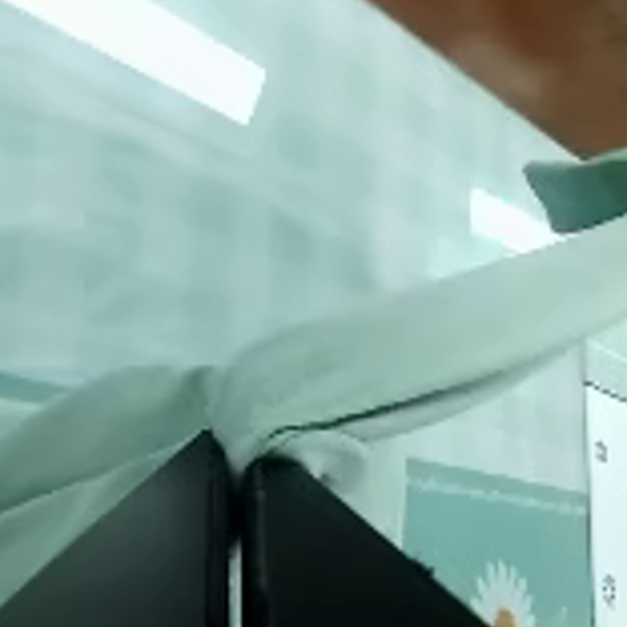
The depth of the spot at (468, 572) is 75.8cm.
The depth of the spot at (512, 206) is 90.8cm.
The depth of the spot at (323, 38) is 72.7cm.
